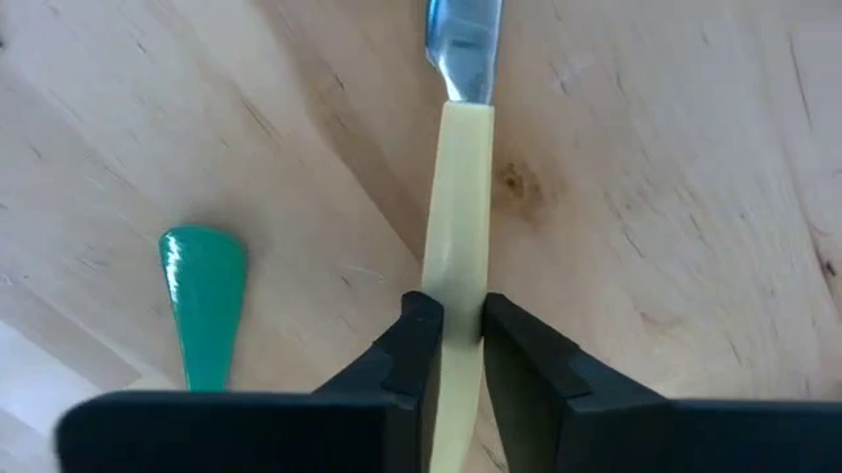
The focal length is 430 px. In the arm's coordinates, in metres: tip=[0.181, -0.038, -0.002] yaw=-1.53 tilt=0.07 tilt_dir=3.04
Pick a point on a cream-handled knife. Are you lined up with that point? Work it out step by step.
Cream-handled knife: pixel (455, 250)
Where the gripper would land: (463, 315)
Error right in the picture ≈ -0.002 m
Error up in the picture ≈ 0.018 m
Picture right, in the arm's axes = (cos(yaw), sin(yaw)) = (cos(-1.53), sin(-1.53)) = (0.041, -0.999)
Picture up, in the arm's axes = (-sin(yaw), cos(yaw)) = (0.999, 0.041)
Move = error right × picture right + error up × picture up = -0.002 × (0.041, -0.999) + 0.018 × (0.999, 0.041) = (0.018, 0.003) m
Goal = tip + move = (0.181, -0.038) + (0.018, 0.003) = (0.199, -0.035) m
Length of the move = √(0.018² + 0.003²) = 0.018 m
Lined up (within 0.02 m)? 0.018 < 0.02, so yes
